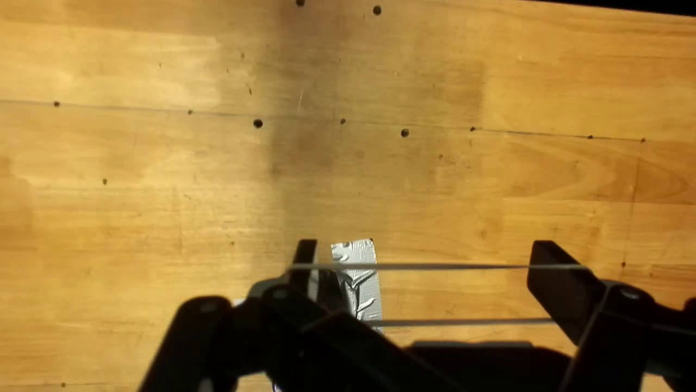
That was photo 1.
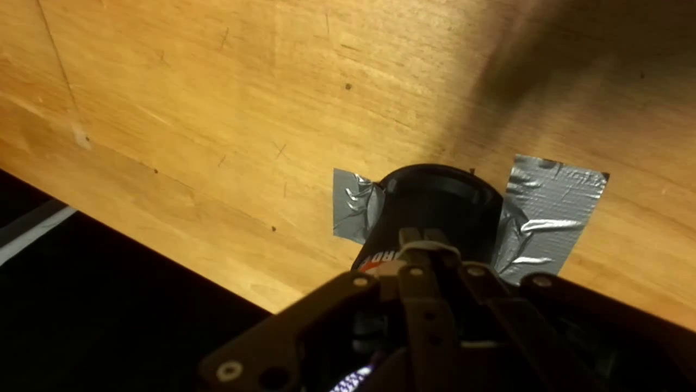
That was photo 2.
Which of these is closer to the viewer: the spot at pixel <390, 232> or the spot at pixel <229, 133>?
the spot at pixel <390, 232>
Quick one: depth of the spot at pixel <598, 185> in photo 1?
About 47.2 centimeters from the camera.
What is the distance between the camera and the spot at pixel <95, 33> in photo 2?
31.3 centimeters or so.
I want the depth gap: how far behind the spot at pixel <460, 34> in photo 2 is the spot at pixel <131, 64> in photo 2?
The spot at pixel <131, 64> in photo 2 is 11.4 centimeters farther back.
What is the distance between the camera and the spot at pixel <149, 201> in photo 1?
About 41.5 centimeters.
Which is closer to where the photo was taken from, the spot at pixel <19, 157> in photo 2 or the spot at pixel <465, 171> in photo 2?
Pretty sure it's the spot at pixel <465, 171> in photo 2.
